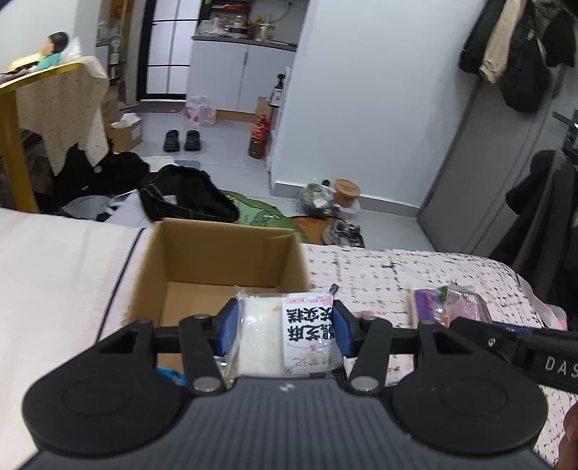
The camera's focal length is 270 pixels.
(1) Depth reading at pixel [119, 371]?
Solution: 0.06 m
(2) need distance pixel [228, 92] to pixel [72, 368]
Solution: 2.47 m
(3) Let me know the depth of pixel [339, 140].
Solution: 1.27 m
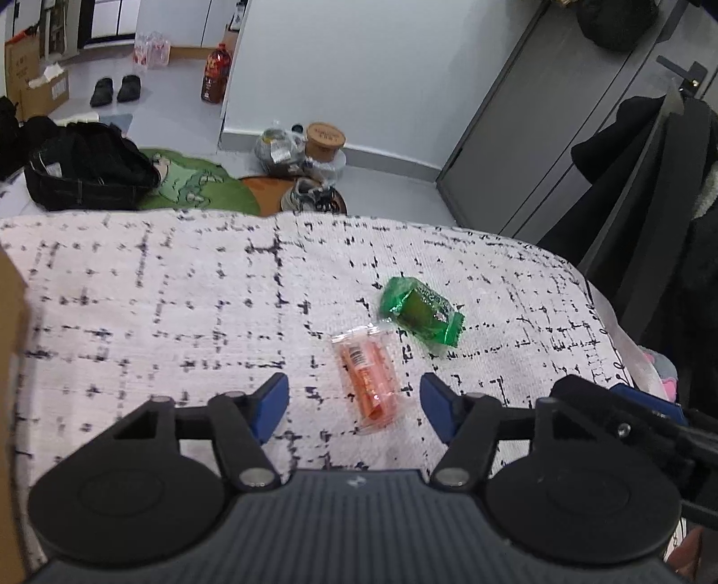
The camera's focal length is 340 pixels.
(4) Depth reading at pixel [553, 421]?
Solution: 0.08 m
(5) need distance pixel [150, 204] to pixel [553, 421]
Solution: 1.02 m
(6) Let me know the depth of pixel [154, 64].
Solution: 1.33 m
